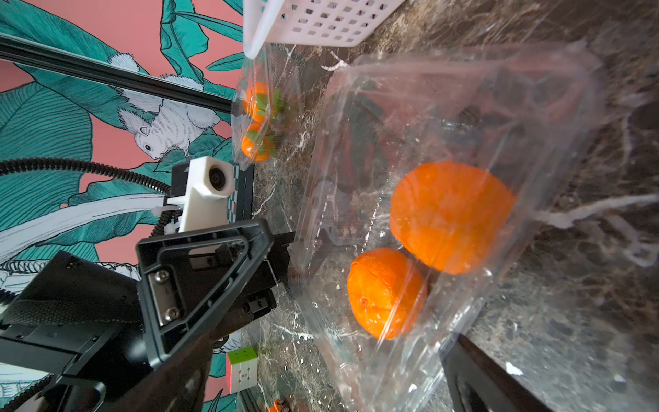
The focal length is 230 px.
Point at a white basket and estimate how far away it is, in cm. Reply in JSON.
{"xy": [337, 23], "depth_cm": 19.0}
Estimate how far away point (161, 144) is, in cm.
62.8
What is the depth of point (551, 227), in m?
0.113
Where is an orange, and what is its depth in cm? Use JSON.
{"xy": [381, 271], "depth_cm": 15.0}
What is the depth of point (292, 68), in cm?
38.3
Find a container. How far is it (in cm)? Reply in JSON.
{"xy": [495, 110], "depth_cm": 13.4}
